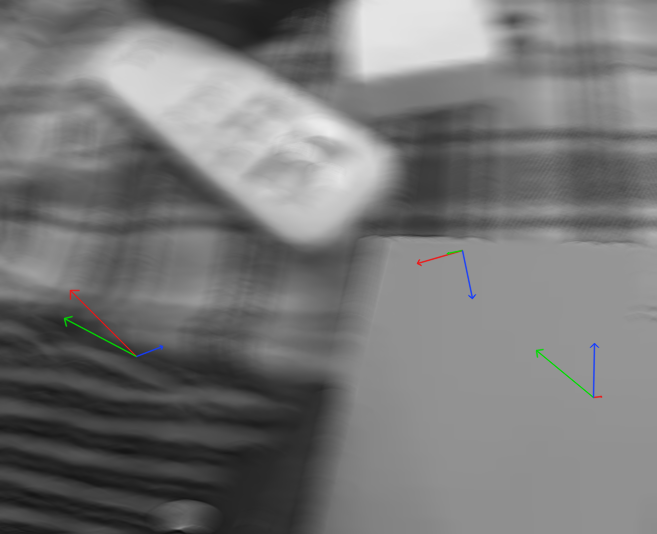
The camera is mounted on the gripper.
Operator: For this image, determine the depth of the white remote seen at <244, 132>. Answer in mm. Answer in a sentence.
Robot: Its depth is about 187 millimetres.
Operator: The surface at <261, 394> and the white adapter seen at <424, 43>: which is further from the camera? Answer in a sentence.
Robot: I think the white adapter seen at <424, 43>.
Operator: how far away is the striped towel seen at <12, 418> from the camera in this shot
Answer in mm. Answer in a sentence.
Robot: It's 159 millimetres away.
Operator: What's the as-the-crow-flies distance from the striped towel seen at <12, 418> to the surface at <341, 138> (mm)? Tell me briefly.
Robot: roughly 128 millimetres
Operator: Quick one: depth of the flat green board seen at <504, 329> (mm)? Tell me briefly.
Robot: Looks like 120 millimetres.
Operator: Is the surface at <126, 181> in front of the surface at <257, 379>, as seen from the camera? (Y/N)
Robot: N
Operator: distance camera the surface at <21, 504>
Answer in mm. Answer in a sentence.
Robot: It's about 149 millimetres away.
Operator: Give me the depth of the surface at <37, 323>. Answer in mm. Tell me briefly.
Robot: 178 millimetres from the camera.
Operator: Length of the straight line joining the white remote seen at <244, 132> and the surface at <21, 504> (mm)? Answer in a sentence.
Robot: They're about 129 millimetres apart.
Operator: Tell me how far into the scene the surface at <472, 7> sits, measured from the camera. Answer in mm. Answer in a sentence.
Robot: That's 185 millimetres.
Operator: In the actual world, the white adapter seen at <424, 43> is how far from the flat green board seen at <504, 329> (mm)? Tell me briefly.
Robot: approx 103 millimetres
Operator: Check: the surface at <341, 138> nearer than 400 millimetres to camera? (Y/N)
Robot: Y
